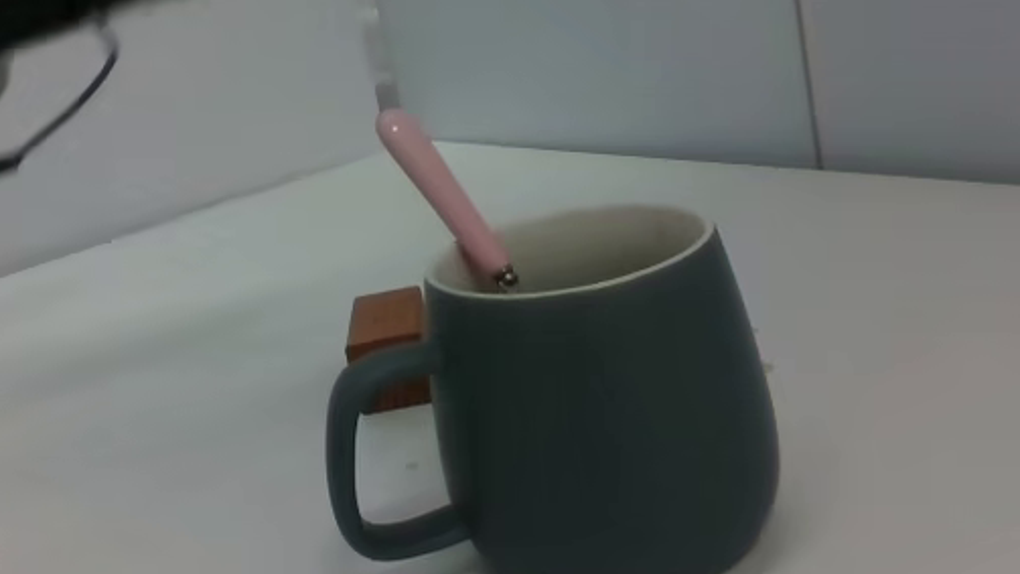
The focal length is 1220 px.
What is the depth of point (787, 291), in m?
0.518
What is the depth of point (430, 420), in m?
0.466
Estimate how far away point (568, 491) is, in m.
0.312
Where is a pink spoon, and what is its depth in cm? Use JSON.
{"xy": [443, 197], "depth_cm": 36.0}
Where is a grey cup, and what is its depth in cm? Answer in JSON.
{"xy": [597, 412], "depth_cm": 30.5}
